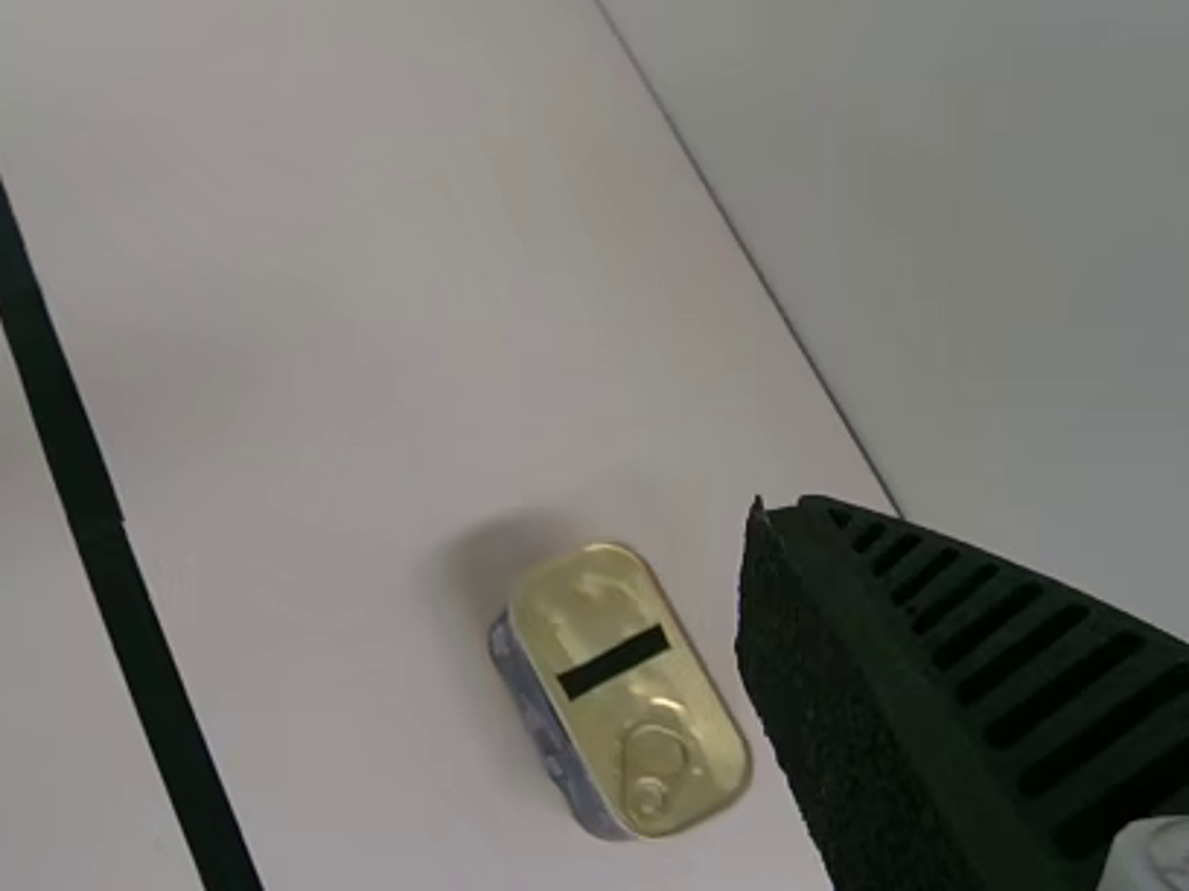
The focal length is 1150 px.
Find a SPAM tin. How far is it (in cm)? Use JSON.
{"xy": [619, 682], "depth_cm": 39.3}
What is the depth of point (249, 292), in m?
0.477
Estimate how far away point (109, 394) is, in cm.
44.8
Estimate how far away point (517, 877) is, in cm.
40.6
